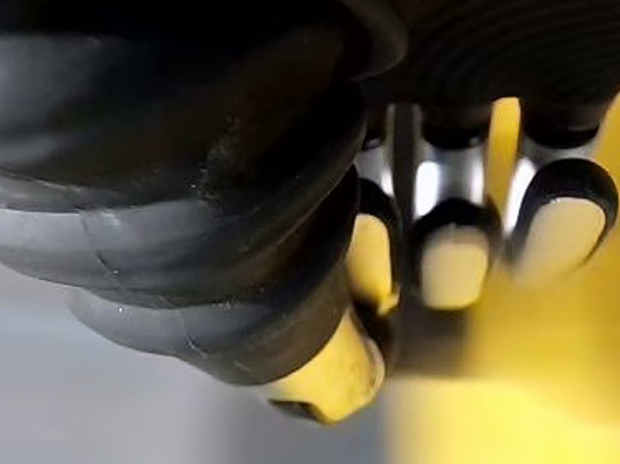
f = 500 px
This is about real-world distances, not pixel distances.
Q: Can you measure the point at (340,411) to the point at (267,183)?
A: 8.1 centimeters.
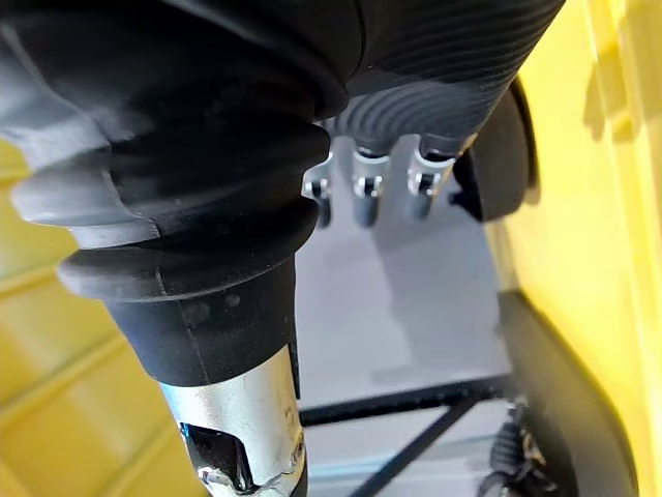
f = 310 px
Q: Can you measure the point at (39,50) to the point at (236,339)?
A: 6.8 centimeters.
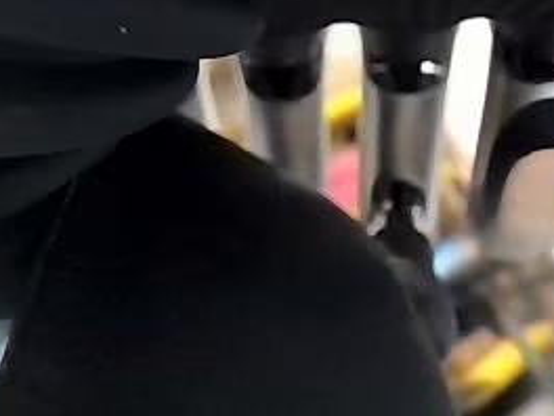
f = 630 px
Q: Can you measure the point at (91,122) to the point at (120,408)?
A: 3.1 centimeters.
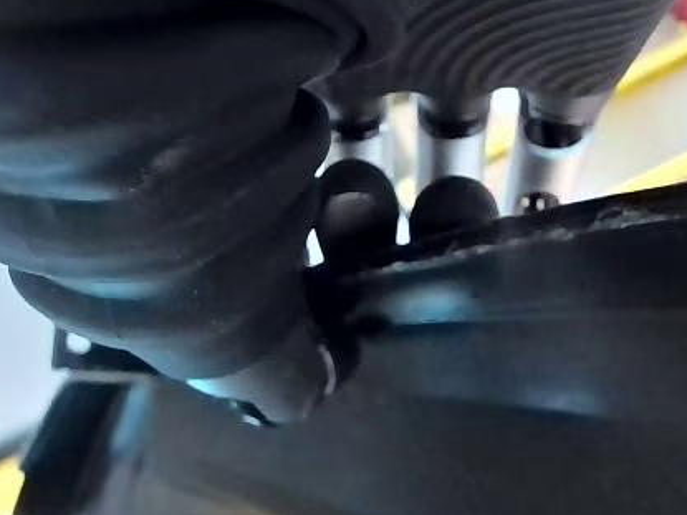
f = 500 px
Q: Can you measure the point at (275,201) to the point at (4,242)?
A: 3.6 centimeters.
